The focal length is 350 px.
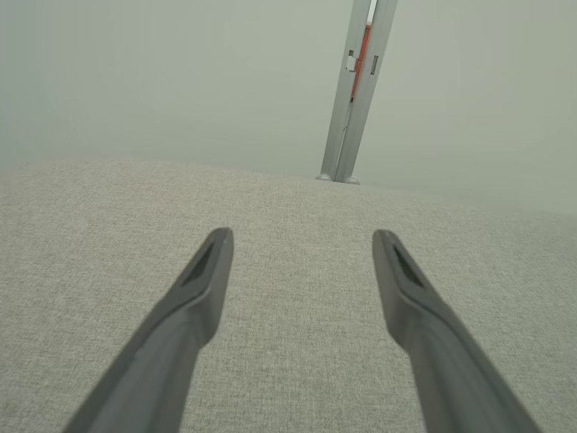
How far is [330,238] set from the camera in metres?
0.328

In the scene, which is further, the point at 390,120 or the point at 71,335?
the point at 390,120

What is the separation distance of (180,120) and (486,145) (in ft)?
2.185

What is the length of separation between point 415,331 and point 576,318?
0.298 meters

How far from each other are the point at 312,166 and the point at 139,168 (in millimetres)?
436

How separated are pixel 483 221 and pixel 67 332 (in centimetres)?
42.2

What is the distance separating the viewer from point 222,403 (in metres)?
0.188

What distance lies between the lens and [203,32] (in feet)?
2.098

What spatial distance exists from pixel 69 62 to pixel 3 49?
119 mm

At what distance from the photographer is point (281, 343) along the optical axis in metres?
0.223

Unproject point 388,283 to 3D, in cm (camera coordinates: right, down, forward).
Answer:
(2.5, 1.7, 8.8)

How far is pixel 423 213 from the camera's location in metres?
0.405

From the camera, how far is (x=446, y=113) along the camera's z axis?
735 millimetres

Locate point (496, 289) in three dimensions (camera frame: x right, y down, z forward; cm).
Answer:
(17.8, 6.3, 29.5)

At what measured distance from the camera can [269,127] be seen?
2.412 feet

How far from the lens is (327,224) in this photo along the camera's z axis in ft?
1.145

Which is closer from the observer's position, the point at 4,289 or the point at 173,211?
the point at 4,289

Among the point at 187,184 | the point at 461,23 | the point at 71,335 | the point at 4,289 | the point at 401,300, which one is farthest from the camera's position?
the point at 461,23

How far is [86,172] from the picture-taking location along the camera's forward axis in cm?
39.8

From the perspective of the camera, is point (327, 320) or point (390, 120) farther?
point (390, 120)

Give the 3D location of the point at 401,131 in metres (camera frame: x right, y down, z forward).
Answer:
(0.242, -0.183, 0.751)

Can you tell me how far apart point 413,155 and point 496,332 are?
58.7 cm

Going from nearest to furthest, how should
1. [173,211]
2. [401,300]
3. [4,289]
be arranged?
[401,300] < [4,289] < [173,211]
